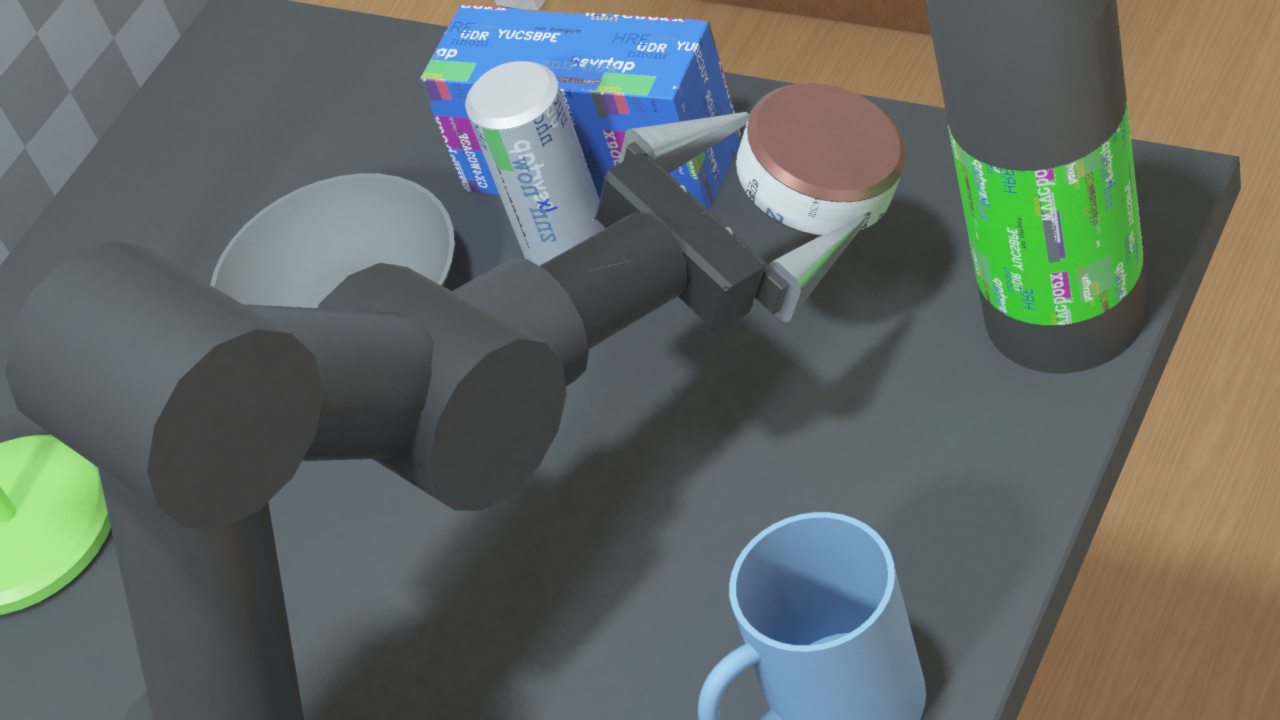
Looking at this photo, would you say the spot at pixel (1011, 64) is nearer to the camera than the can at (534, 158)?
Yes.
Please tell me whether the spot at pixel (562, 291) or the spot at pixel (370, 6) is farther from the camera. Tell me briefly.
The spot at pixel (370, 6) is deeper.
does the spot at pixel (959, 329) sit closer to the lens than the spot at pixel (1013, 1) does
No.
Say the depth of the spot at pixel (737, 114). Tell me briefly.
Looks like 4.0 feet.
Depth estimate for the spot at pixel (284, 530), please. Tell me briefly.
Roughly 4.2 feet.
